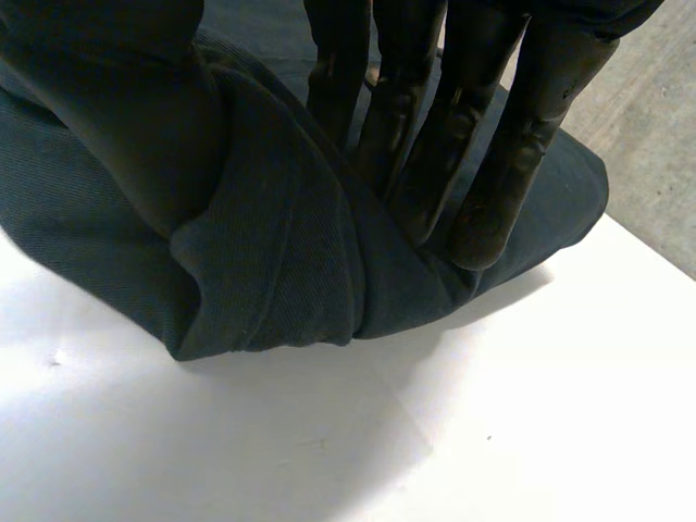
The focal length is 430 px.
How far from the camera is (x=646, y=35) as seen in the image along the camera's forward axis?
0.519 meters

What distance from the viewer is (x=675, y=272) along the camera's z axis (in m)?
0.456

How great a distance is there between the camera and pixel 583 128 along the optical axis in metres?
0.574

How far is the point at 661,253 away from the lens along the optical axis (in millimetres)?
519

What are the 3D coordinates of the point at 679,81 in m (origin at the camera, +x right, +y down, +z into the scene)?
(0.394, -0.208, 0.499)

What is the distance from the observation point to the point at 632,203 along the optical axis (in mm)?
539

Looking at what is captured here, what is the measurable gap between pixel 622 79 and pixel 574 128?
0.249 ft

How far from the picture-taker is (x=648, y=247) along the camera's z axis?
0.517 meters

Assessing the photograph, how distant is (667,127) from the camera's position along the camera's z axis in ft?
1.671

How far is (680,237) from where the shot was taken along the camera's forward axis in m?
0.506

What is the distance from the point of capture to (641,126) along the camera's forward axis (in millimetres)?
528

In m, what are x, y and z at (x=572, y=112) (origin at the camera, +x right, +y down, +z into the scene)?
(0.313, -0.199, 0.583)

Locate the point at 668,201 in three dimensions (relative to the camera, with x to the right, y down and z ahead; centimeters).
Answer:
(39.1, -6.7, 51.2)
